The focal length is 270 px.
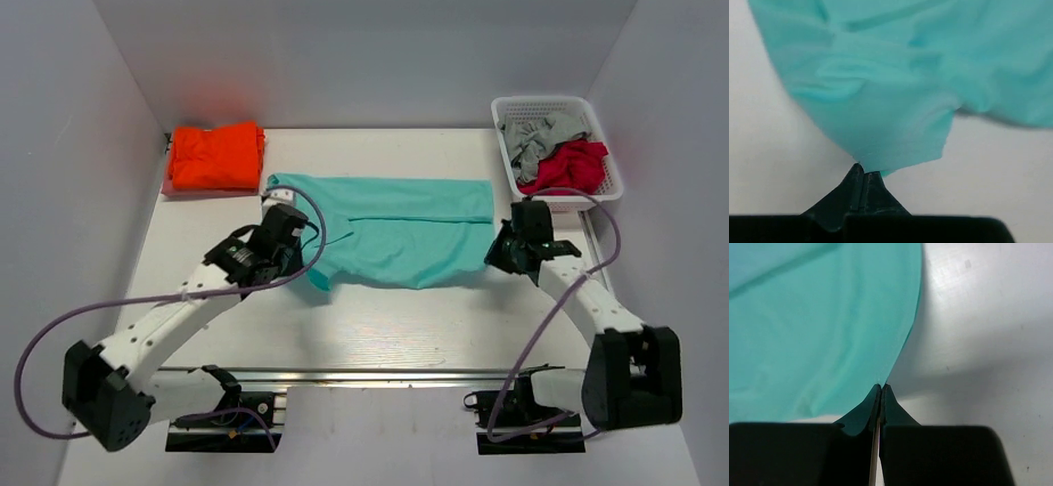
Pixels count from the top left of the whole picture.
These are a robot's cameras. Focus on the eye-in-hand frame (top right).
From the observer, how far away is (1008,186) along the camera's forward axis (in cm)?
32.1

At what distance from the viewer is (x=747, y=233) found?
0.031 metres

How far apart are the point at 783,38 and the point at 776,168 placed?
5.22 inches

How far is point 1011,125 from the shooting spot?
0.315 meters

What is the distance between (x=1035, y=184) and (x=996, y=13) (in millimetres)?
201

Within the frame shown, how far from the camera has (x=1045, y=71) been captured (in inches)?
11.99

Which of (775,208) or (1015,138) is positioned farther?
(1015,138)

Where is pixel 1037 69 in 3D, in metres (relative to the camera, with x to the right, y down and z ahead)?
(0.156, -0.055, 0.300)

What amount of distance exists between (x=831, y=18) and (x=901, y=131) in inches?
5.08

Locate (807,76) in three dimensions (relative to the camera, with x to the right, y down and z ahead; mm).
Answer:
(-81, -44, 261)

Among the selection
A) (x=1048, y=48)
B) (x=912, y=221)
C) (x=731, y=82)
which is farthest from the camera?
(x=1048, y=48)

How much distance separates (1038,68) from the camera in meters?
0.300

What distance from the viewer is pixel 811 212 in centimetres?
8.1

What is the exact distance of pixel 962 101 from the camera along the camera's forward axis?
0.282m

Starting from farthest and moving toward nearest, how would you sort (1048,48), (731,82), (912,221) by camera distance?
(1048,48), (731,82), (912,221)

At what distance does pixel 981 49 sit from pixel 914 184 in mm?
162

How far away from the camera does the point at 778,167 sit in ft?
0.913

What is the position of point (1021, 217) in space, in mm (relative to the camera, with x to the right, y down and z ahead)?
(160, 118, 327)

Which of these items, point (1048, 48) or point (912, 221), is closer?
point (912, 221)

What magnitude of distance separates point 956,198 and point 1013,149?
0.286ft

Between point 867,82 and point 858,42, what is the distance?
0.133 feet

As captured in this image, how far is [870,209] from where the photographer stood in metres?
0.083

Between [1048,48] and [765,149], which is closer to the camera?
[765,149]
